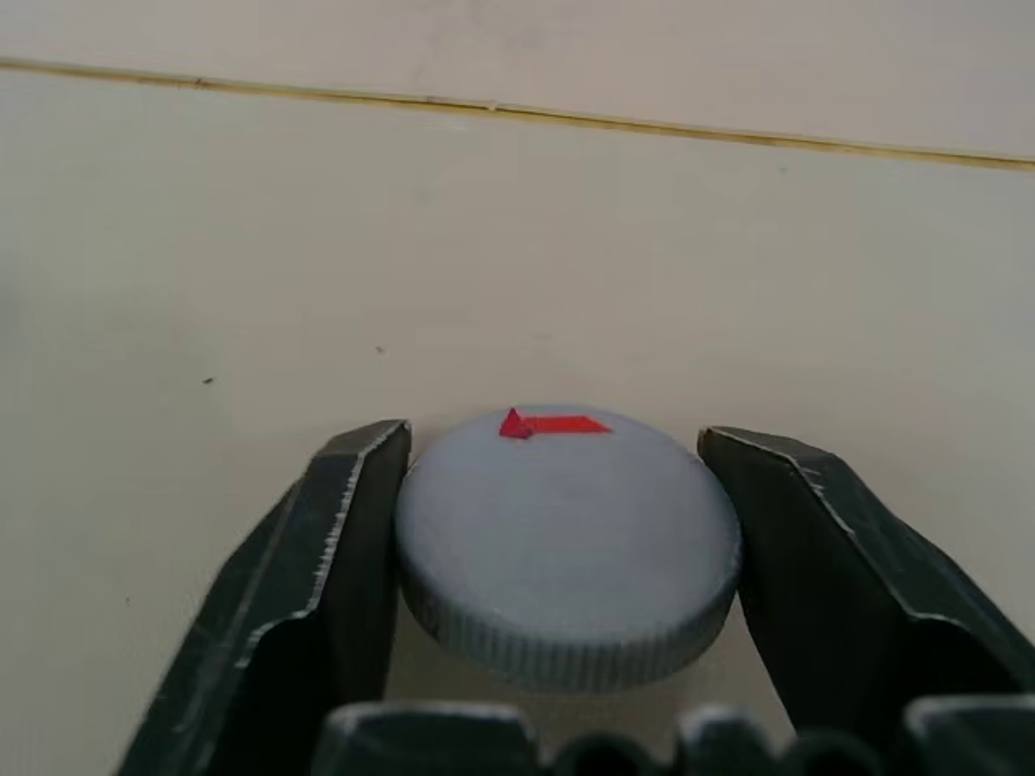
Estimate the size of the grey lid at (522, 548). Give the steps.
Actual size ≈ 4.3 cm
Edge pixels: (400, 548), (739, 548)
Apparent size = 739 - 400 = 339 px
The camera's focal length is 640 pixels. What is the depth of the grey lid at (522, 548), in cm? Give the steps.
Distance = focal length * actual size / apparent size = 640 * 4.3 / 339 = 8.1 cm
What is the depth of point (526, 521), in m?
0.08
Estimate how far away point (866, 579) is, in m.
0.06
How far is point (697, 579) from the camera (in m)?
0.08
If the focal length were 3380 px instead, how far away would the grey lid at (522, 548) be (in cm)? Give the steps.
Distance = focal length * actual size / apparent size = 3380 * 4.3 / 339 = 42.9 cm
